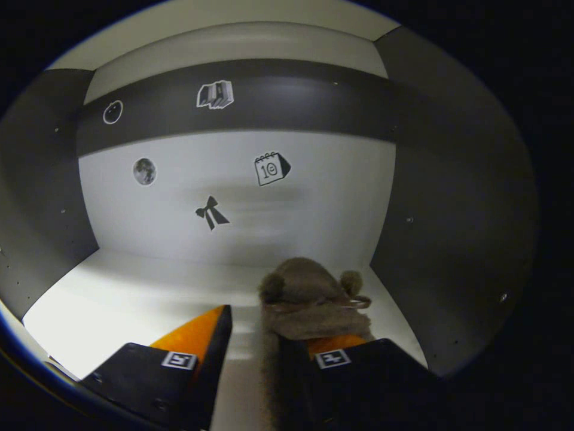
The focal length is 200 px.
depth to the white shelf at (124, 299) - 6 in
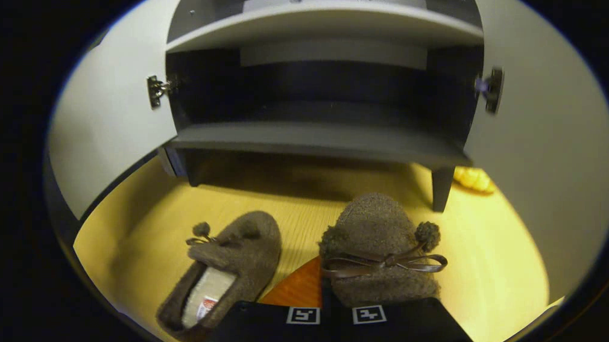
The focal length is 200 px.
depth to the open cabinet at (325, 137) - 9 in
